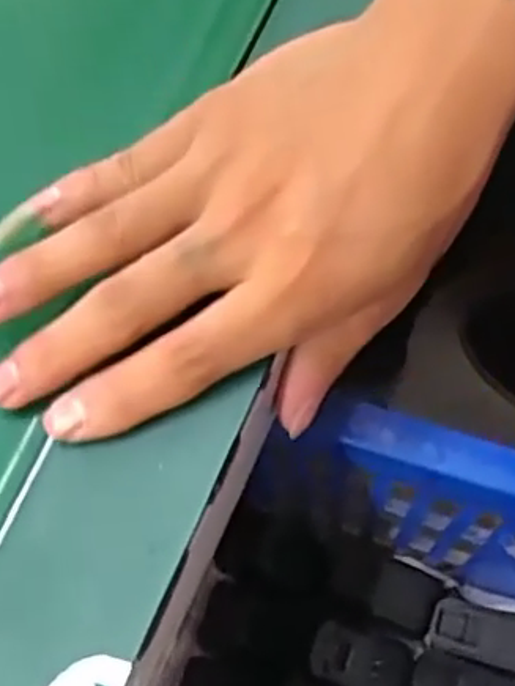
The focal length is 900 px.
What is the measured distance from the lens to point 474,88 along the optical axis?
0.27m

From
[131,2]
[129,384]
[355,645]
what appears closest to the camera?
[129,384]

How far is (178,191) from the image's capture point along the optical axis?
28.2 centimetres

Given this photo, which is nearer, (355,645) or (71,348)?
(71,348)

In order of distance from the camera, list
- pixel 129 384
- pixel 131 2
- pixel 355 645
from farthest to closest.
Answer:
pixel 131 2
pixel 355 645
pixel 129 384

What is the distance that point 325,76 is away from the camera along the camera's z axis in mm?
282

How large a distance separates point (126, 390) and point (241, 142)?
0.08 metres

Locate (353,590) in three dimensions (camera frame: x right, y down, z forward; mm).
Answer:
(55, 143, 509)

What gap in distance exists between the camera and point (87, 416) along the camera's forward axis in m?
0.27

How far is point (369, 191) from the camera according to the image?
26.8 cm

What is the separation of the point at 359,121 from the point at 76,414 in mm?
119

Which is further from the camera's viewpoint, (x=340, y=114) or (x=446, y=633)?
(x=446, y=633)

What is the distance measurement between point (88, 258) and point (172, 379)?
0.05 meters

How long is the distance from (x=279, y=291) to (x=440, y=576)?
0.30 metres

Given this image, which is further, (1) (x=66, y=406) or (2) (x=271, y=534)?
(2) (x=271, y=534)

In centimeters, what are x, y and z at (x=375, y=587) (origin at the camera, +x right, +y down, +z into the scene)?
(6.8, 14.2, 51.0)

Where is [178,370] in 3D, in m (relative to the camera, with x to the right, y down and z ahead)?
(-0.023, 0.008, 0.268)

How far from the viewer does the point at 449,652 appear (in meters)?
0.49

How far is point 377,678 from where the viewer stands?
1.596ft

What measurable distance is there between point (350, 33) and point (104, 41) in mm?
1009

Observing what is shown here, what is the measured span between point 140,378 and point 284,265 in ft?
0.18

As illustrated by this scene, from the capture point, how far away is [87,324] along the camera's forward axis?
27.2 cm

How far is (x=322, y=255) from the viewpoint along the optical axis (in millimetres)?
268
